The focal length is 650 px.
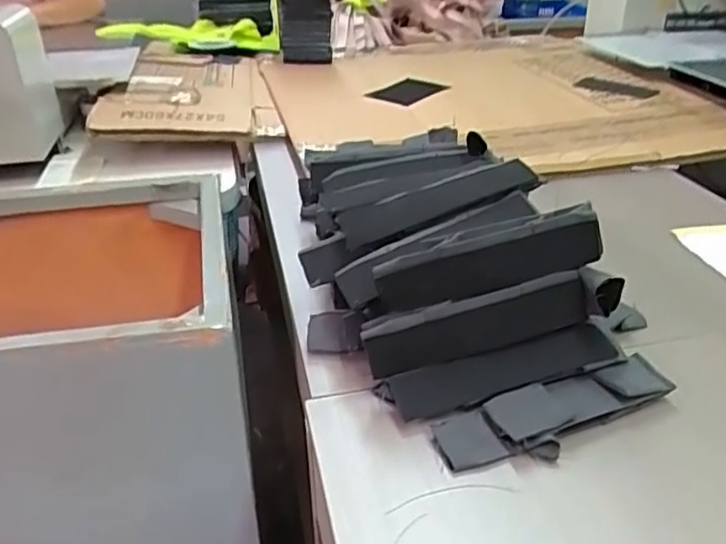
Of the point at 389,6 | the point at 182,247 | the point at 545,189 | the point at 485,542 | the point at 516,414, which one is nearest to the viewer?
the point at 485,542

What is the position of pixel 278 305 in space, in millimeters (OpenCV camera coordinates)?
(-205, 81, 1572)

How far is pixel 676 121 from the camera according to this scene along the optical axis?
1041 mm

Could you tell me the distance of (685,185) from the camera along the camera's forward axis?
2.841ft

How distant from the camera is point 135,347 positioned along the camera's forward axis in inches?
24.38

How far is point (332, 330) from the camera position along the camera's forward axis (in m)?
0.574

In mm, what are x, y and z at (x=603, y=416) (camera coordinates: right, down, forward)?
(181, 109, 482)

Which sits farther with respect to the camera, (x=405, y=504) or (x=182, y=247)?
(x=182, y=247)

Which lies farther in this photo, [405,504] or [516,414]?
[516,414]

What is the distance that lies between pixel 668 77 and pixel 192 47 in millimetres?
1087

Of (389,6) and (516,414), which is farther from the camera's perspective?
(389,6)

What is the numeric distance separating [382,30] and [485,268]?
3.885ft

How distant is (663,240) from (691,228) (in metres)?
0.037

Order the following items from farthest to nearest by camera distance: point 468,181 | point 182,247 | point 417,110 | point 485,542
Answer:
point 417,110, point 182,247, point 468,181, point 485,542

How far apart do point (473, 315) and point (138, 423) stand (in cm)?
35.4

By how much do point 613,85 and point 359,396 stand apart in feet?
3.078

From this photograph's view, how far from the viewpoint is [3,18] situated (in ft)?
3.597

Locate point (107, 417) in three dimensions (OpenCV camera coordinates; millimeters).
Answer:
(-248, 141, 635)

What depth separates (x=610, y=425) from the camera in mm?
490

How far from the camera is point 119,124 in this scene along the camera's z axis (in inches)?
44.49

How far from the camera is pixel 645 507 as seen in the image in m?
0.441

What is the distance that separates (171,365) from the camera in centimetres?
62.6

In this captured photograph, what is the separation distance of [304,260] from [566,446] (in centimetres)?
26.9
